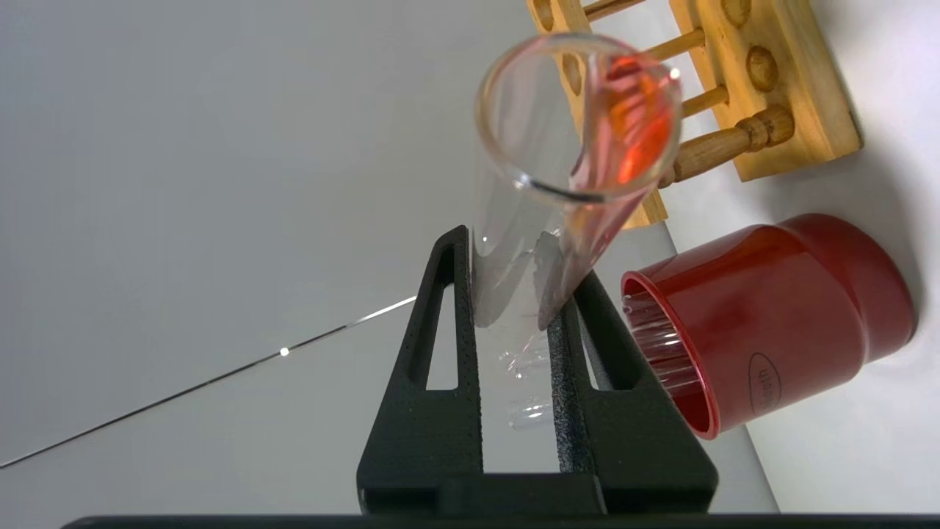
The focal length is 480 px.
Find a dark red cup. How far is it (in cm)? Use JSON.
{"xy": [775, 307], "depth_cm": 18.6}
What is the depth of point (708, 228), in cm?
32.9
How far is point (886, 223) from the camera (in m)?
0.18
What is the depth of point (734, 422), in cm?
19.4
